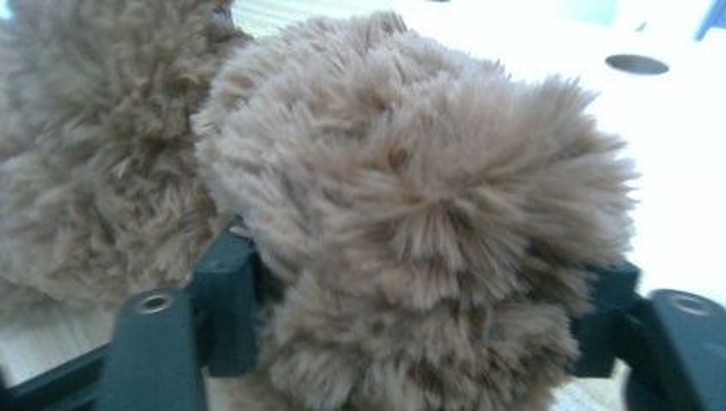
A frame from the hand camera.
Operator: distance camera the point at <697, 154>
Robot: around 22.9 cm
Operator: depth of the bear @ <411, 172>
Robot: around 7.1 cm
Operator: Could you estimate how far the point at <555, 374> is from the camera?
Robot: around 7.0 cm
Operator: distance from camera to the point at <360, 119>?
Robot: around 7.7 cm
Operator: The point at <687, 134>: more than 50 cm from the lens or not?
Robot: no
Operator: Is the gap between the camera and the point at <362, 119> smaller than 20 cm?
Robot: yes
